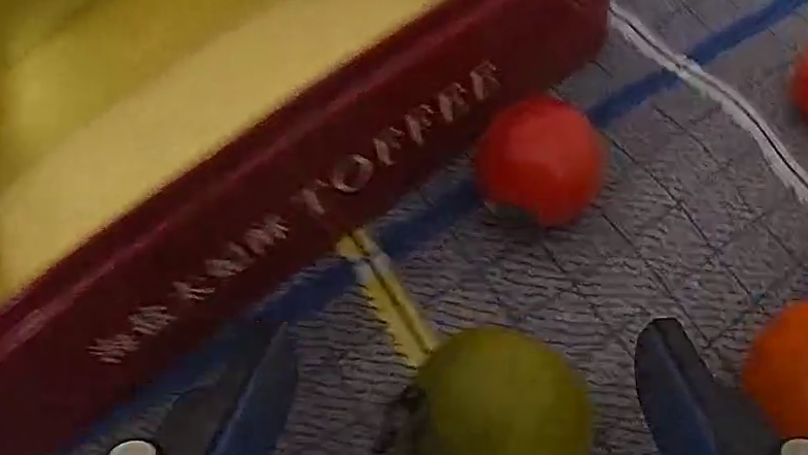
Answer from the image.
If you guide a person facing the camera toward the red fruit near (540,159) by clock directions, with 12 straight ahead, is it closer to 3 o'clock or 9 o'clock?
9 o'clock
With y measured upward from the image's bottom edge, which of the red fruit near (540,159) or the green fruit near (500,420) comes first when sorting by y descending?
the red fruit
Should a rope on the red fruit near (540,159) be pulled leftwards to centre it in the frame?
yes
